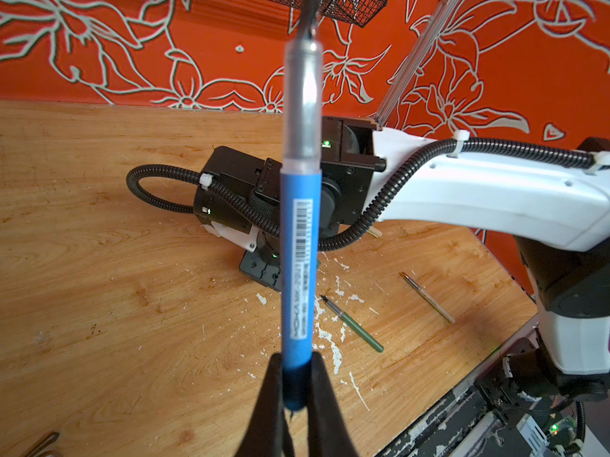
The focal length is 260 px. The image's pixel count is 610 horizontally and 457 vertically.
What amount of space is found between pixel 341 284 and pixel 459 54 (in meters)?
0.740

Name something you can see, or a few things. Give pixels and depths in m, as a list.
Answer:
- tan pen (429, 298): 0.523 m
- blue pen (300, 257): 0.076 m

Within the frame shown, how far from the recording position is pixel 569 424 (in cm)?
47.0

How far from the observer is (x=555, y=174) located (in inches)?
7.61

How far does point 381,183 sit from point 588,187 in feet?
0.477

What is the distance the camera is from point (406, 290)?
52.0 cm

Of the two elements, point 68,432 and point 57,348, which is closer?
point 68,432

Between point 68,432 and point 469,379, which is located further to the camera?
point 469,379

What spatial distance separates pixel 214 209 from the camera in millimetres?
242

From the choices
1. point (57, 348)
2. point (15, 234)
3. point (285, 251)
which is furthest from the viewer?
point (15, 234)

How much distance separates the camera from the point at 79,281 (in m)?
0.331

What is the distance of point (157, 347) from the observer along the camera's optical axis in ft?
1.057

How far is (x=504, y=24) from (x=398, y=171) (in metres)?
0.787

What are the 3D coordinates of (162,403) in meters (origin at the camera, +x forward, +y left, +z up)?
(0.295, 0.163, -0.188)

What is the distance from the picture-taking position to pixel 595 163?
0.194 meters

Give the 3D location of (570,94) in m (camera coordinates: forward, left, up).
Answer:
(0.586, -0.593, 0.281)

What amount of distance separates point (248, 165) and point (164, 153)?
366 millimetres

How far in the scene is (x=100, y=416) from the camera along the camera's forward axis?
0.270 metres
